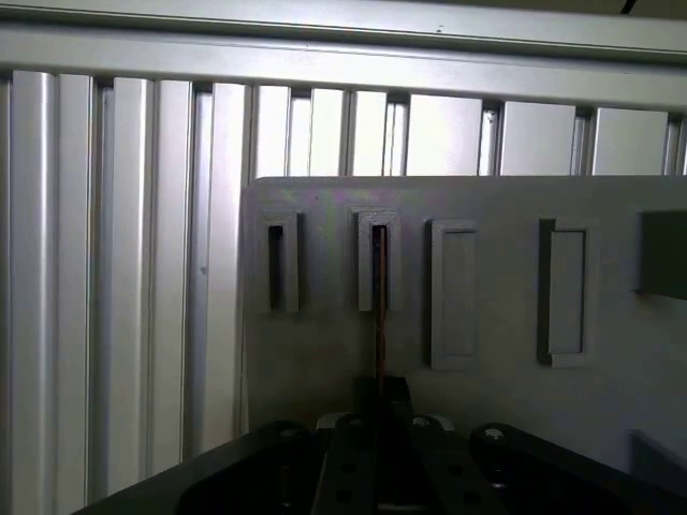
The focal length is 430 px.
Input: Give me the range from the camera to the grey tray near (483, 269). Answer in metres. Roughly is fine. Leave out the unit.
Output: 0.17
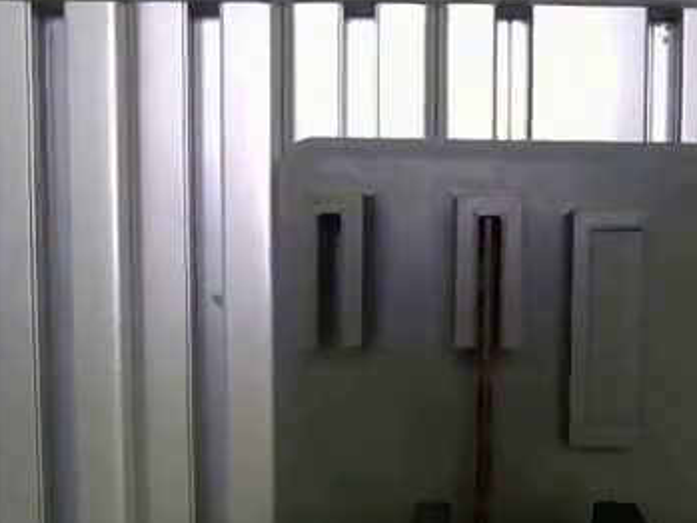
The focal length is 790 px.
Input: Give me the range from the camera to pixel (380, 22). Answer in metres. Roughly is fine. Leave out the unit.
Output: 0.20
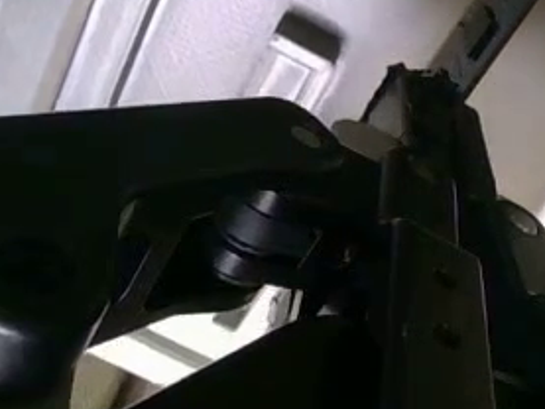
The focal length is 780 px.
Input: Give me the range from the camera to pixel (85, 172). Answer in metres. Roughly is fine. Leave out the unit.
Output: 0.09
